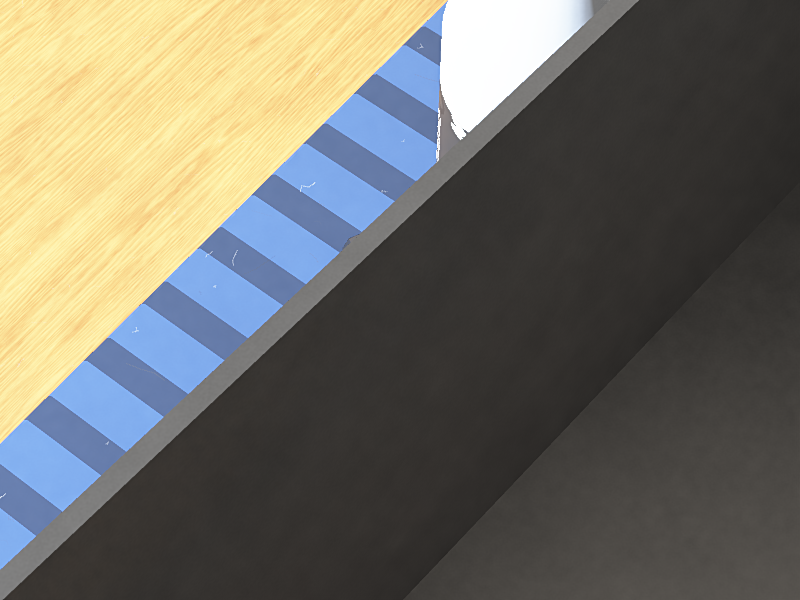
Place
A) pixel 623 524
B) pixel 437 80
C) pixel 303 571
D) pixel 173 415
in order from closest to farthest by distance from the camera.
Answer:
pixel 173 415 → pixel 303 571 → pixel 623 524 → pixel 437 80

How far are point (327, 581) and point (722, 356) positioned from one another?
0.615 ft

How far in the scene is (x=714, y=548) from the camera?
0.671m

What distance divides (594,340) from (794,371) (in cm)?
8.7

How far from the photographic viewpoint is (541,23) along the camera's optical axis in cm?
58.0

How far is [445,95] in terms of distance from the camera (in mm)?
626

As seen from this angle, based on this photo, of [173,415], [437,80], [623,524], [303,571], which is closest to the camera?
[173,415]

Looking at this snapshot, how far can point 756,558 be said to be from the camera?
2.196 ft

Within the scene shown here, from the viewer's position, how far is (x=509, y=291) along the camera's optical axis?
0.564 m

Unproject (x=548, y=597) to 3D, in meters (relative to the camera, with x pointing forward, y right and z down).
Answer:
(0.662, 0.047, 0.094)

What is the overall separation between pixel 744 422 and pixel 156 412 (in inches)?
7.75

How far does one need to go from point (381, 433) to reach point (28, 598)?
0.455 feet

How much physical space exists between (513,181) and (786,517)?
0.213 meters

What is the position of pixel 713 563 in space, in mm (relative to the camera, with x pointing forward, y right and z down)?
(668, 100, 84)

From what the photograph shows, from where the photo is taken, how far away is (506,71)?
1.945 feet

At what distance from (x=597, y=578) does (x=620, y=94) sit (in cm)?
18.9

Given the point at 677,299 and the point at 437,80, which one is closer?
the point at 677,299

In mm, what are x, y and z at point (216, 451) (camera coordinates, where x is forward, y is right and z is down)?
(468, -41, 34)

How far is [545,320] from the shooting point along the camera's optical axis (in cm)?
60.5

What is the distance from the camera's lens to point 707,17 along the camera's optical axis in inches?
22.01

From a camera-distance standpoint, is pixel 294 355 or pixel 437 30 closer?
pixel 294 355

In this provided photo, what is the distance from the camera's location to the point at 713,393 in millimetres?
701

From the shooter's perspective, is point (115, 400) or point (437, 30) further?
point (437, 30)
